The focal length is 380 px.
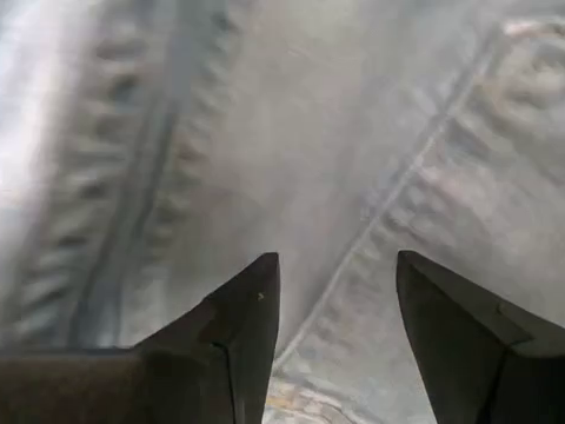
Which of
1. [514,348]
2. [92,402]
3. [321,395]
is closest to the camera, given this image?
[92,402]

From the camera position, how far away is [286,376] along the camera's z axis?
0.468 ft

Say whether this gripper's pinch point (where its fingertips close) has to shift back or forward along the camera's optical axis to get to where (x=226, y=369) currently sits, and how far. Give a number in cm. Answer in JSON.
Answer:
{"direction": "back", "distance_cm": 5.1}

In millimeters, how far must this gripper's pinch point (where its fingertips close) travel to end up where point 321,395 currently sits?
64

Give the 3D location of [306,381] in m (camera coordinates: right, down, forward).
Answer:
(0.009, 0.064, 0.144)

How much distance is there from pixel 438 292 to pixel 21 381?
0.074 m

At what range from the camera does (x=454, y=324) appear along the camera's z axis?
0.248 ft

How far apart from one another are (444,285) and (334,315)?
6.0 cm

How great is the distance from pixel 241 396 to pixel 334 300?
7.2 cm

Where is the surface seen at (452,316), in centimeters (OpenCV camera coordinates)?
(3.5, 2.1, 7.6)

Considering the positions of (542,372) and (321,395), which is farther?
(321,395)

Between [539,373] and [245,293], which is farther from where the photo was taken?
[245,293]

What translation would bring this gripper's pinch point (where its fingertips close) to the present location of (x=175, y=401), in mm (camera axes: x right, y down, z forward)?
(-28, 1, -67)

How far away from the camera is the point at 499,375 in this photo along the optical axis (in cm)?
6.2

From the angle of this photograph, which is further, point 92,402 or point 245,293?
point 245,293

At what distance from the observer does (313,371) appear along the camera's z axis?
0.143 metres

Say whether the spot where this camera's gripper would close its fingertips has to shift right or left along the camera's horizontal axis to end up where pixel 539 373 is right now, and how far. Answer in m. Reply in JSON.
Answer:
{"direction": "right", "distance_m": 0.020}

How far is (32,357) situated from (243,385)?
38mm

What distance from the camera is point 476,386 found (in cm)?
6.9

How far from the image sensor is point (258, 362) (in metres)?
0.078

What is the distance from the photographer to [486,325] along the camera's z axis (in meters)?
0.065

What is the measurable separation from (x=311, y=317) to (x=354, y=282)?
0.021 metres

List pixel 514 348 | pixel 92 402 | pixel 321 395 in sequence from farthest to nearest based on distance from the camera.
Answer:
1. pixel 321 395
2. pixel 514 348
3. pixel 92 402

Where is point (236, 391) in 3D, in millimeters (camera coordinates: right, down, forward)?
(-8, 29, 63)

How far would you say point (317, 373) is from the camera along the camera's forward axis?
14.3 cm

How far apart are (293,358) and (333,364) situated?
0.050 feet

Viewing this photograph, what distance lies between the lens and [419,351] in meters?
0.095
